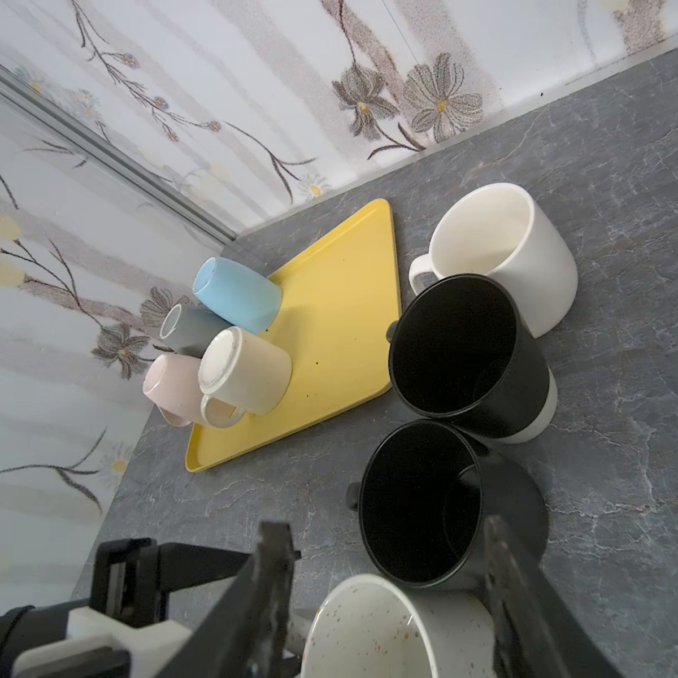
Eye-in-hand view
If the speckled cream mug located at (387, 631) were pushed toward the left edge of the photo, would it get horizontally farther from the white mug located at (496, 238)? Yes.
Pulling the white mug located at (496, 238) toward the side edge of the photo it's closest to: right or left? Right.
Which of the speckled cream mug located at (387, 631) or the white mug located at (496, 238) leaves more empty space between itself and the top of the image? The speckled cream mug.
